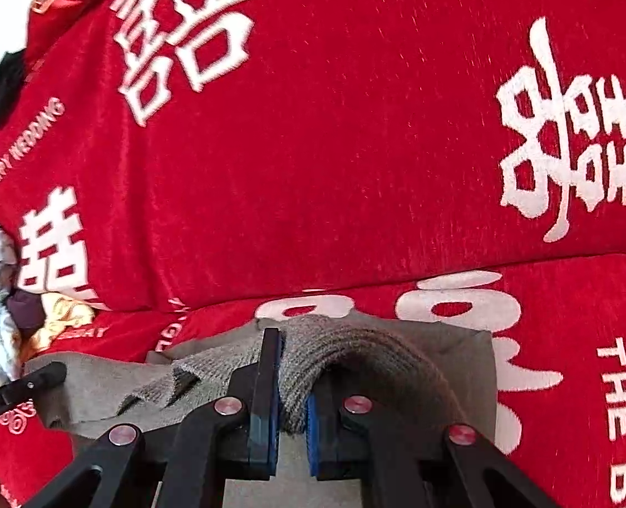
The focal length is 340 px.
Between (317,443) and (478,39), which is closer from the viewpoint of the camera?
(317,443)

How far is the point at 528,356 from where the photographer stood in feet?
0.860

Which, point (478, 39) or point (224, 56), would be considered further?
point (224, 56)

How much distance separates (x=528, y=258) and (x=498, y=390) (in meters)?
0.156

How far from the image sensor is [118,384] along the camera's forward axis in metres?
0.214

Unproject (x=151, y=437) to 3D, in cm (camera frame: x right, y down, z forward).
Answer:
(-3.9, 4.5, 6.8)

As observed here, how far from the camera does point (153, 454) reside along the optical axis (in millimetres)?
63

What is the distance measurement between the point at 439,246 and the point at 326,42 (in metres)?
0.229

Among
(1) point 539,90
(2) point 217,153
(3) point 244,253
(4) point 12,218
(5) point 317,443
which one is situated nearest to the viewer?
(5) point 317,443

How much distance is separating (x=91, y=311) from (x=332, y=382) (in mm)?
747

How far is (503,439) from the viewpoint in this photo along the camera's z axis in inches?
8.40

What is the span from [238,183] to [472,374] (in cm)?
30.1

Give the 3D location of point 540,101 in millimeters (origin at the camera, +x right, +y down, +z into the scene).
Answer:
(205, -134, 234)

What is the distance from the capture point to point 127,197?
1.444 ft

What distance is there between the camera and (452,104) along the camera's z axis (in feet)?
0.865

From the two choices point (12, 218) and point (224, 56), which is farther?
point (12, 218)

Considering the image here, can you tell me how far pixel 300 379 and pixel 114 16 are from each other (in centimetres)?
51.3

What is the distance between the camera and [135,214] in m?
0.449

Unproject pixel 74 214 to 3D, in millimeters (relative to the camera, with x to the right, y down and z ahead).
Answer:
(-442, -73, 523)

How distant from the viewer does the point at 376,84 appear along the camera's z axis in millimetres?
278

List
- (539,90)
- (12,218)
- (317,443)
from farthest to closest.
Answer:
(12,218)
(539,90)
(317,443)

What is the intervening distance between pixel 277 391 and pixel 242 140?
0.304m

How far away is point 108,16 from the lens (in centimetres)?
33.4
